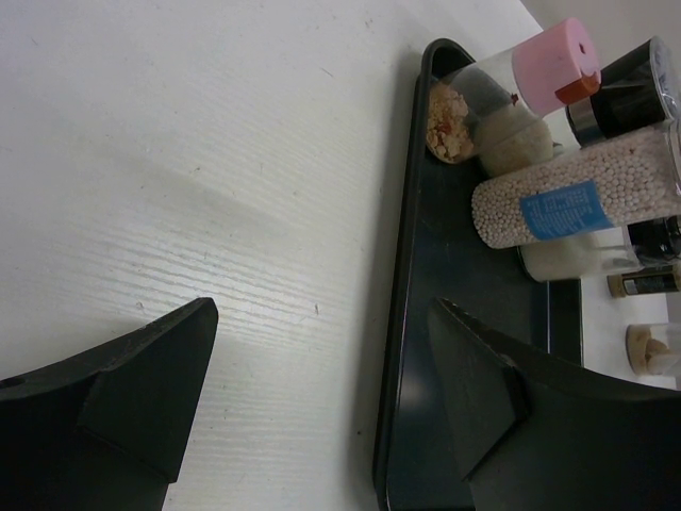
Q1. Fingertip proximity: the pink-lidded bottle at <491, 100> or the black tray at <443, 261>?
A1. black tray

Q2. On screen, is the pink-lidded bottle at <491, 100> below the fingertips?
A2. no

